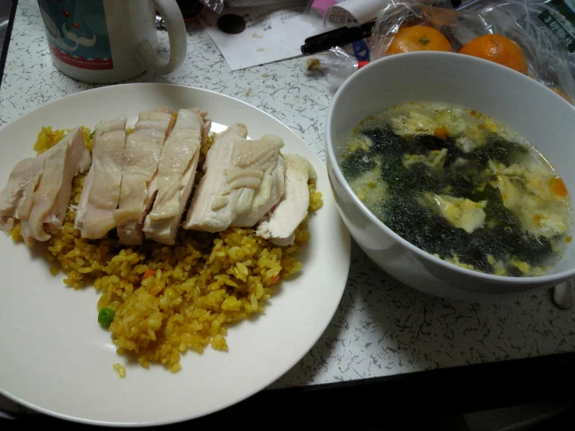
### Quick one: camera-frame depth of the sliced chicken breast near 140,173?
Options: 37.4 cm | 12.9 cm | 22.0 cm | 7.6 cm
37.4 cm

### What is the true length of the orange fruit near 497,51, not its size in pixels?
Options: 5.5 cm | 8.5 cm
5.5 cm

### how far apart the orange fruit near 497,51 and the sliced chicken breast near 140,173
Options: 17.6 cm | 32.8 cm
32.8 cm

